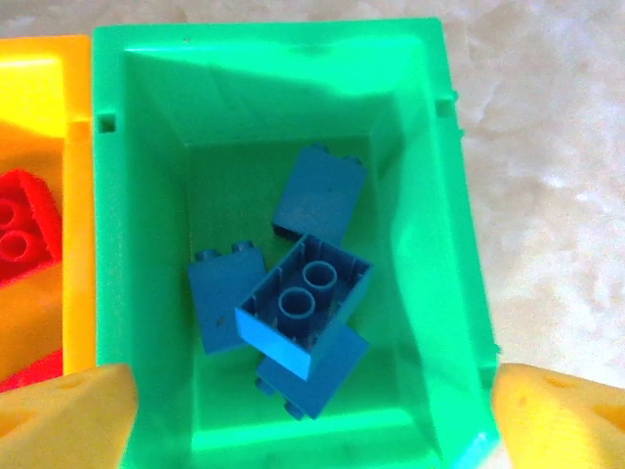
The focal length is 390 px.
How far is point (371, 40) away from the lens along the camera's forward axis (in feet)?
0.43

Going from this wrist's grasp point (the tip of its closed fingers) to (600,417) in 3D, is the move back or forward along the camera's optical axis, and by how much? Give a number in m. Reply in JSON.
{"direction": "back", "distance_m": 0.027}

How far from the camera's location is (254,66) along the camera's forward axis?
0.14 meters

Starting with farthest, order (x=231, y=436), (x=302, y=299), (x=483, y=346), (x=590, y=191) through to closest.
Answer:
(x=590, y=191) > (x=231, y=436) > (x=302, y=299) > (x=483, y=346)

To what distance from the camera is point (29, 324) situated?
18.3cm

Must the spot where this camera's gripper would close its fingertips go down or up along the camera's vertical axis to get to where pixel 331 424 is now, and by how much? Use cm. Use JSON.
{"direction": "down", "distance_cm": 5.3}

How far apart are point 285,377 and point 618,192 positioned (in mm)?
210

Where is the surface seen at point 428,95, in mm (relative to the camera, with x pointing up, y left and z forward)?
(49, -40, 131)

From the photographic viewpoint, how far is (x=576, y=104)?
0.726ft

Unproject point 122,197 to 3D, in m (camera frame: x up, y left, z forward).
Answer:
(0.013, 0.059, 0.118)

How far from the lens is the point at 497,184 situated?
0.21 meters

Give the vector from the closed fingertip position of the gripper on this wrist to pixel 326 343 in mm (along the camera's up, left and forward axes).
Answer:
(-3, -4, 49)

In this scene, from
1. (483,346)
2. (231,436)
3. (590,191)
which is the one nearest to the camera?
(483,346)

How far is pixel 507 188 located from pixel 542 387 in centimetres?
15.9

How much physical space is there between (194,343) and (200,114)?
10.5cm

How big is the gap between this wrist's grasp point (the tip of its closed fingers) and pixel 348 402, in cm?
10.6

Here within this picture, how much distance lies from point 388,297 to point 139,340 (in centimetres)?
11.9

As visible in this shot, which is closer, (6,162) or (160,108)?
(160,108)

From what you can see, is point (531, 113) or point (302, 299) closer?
point (302, 299)

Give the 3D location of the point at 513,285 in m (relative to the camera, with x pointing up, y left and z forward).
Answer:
(-0.025, -0.107, 0.204)

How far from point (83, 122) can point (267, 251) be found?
3.85 inches

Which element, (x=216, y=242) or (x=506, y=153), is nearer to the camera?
(x=216, y=242)

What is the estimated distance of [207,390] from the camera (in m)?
0.18

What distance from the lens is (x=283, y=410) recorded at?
18.3 cm

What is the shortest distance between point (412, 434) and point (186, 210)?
14.5 cm

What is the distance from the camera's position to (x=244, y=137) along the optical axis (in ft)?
0.64

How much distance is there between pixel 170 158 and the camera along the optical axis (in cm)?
16.8
